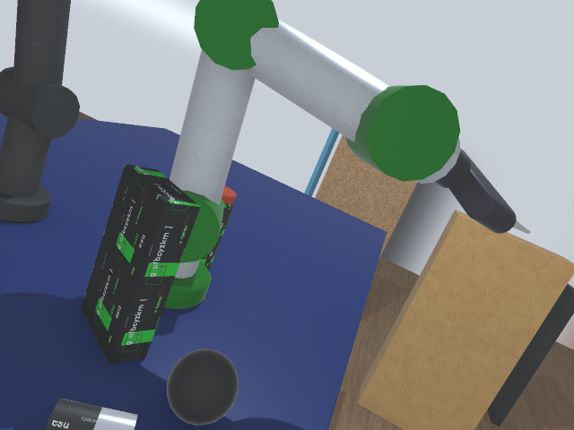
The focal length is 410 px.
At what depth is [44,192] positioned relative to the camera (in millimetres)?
643

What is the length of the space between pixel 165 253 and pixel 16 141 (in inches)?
13.49

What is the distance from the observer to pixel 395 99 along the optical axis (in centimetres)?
38.9

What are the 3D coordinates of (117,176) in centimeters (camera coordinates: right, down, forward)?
(-40.2, -9.3, 96.9)

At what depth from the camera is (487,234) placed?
172.1 centimetres

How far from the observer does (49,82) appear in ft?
1.822

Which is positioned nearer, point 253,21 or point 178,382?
point 178,382

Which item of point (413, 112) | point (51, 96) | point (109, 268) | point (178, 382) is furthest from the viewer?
point (51, 96)

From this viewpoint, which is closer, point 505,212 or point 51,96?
point 505,212

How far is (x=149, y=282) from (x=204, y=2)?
0.305m

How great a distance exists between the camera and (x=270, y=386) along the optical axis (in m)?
0.477

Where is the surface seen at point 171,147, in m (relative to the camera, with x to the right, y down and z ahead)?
(-0.430, -0.253, 1.520)

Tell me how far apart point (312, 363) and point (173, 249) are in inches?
10.81

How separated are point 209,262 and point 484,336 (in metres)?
1.550

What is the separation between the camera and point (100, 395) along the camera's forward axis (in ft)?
1.223

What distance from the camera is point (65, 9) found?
530 millimetres

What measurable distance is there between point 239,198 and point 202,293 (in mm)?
666

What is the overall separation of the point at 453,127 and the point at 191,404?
356 millimetres

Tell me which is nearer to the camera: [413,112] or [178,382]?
[178,382]

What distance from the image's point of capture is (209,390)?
14.07 inches

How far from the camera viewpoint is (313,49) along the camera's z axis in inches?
17.57

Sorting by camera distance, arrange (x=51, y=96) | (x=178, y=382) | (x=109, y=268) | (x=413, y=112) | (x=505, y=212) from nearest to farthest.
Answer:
1. (x=178, y=382)
2. (x=413, y=112)
3. (x=109, y=268)
4. (x=505, y=212)
5. (x=51, y=96)

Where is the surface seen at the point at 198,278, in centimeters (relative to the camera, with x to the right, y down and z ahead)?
(-12.6, 9.0, 57.9)
